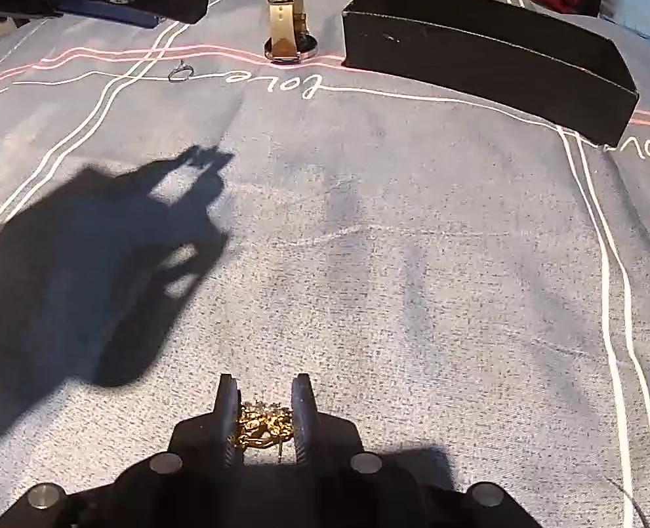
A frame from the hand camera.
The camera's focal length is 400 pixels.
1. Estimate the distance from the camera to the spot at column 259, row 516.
around 9.9 centimeters
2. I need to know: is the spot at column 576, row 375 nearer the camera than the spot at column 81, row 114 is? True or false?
true
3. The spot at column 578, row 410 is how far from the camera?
around 11.4 centimeters
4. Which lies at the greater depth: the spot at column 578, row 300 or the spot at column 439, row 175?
the spot at column 439, row 175
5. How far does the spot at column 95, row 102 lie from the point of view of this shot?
around 23.8 centimeters
